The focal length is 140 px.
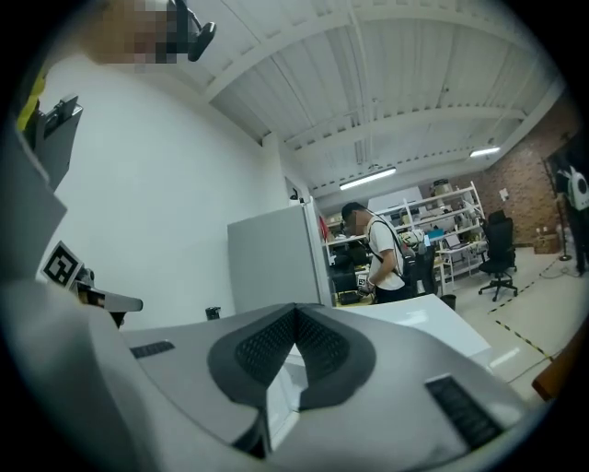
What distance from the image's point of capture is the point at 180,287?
0.574 meters

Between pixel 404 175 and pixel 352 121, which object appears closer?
pixel 352 121

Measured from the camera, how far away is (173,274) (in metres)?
0.559

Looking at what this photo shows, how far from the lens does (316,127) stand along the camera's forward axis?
66.42 inches

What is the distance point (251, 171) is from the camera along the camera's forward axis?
4.564ft

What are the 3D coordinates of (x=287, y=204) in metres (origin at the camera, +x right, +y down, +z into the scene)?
(-0.079, -0.301, 1.416)

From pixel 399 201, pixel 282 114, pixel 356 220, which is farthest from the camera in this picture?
pixel 399 201

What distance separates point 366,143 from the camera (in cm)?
209.1

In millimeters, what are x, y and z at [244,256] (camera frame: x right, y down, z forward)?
(-292, 134, 764)

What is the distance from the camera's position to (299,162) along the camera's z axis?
2.331 metres

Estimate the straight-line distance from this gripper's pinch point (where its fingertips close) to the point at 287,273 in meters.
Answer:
0.593

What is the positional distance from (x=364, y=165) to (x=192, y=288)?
3564 mm

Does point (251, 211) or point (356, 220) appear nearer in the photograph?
point (356, 220)

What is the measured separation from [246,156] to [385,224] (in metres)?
1.492

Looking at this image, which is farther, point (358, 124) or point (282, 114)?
point (358, 124)

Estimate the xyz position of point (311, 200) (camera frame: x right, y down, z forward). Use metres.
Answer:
(0.083, -0.167, 0.695)

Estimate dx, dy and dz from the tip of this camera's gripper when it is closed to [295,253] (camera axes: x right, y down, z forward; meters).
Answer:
(0.010, 0.045, 0.575)

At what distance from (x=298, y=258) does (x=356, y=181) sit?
8.362ft

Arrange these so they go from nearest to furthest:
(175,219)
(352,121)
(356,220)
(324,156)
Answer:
(175,219)
(356,220)
(352,121)
(324,156)

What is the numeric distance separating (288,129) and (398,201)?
370.8 centimetres

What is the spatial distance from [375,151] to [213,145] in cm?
281.5

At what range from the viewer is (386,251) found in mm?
861

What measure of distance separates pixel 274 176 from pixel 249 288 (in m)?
1.248

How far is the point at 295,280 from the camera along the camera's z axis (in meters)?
0.662

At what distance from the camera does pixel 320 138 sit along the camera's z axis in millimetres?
1952

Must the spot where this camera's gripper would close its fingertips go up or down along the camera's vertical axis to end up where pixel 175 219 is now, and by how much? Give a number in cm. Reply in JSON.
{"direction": "up", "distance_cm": 12.7}

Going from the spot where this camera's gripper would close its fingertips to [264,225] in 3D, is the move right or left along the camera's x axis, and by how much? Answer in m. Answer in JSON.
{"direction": "left", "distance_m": 0.162}
